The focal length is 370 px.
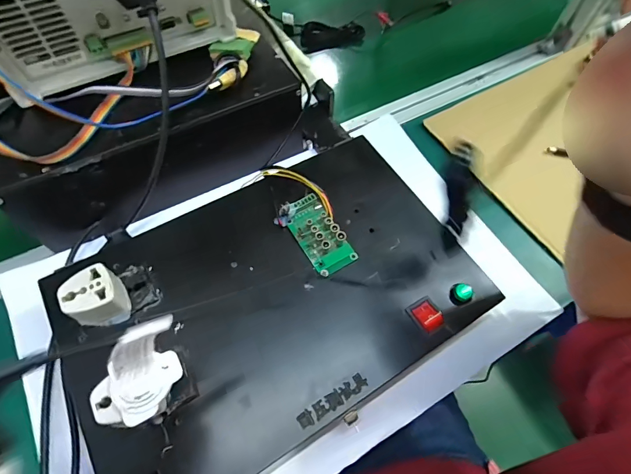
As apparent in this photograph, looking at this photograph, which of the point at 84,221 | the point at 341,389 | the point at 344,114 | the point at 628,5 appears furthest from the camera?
the point at 344,114

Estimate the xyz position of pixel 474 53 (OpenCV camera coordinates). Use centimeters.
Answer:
(33.3, -38.1, 76.6)

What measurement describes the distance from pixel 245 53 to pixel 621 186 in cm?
34.1

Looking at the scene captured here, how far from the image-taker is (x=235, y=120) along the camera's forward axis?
0.423 metres

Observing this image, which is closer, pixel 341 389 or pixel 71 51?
pixel 341 389

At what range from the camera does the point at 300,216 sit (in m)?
0.361

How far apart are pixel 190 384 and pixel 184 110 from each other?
0.789 feet

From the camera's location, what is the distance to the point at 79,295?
0.288 meters

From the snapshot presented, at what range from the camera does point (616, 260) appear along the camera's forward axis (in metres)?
0.232

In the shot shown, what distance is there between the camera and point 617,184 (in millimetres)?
184

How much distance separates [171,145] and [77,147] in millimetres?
100

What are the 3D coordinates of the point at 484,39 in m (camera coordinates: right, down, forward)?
(0.338, -0.393, 0.733)

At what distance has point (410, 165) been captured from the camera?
0.478 m

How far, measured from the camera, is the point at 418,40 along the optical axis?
0.869m

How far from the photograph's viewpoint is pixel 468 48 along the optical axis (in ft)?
2.540

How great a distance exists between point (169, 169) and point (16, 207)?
0.474ft

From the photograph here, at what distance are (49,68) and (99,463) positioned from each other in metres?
0.333

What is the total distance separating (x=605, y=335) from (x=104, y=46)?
47.7cm

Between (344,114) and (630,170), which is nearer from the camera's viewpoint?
(630,170)

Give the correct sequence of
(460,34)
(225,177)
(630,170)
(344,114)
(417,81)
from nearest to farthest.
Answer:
(630,170)
(225,177)
(460,34)
(417,81)
(344,114)

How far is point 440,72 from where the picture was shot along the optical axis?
85.8 centimetres

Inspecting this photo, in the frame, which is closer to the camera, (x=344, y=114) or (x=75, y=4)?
(x=75, y=4)

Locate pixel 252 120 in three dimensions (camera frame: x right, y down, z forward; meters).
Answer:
(-0.072, -0.133, 0.425)
